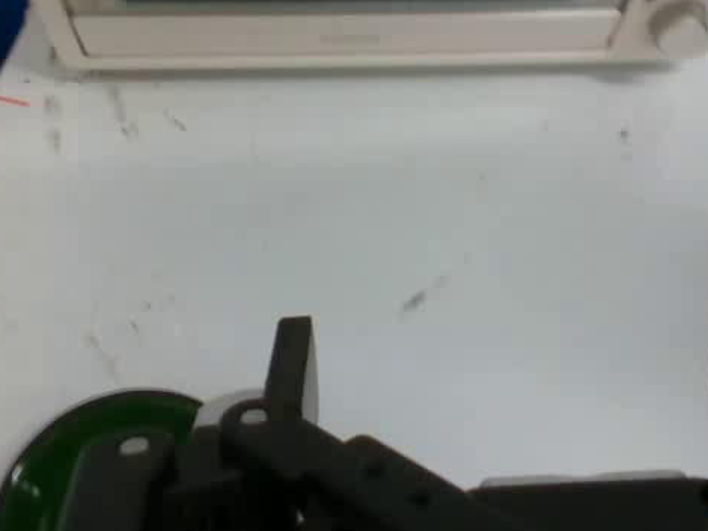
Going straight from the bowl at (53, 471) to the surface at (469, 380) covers 27.5 centimetres.
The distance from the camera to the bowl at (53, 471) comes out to 58.3 centimetres.
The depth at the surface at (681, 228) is 68.3 centimetres.
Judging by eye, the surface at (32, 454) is 58.4 centimetres from the camera.
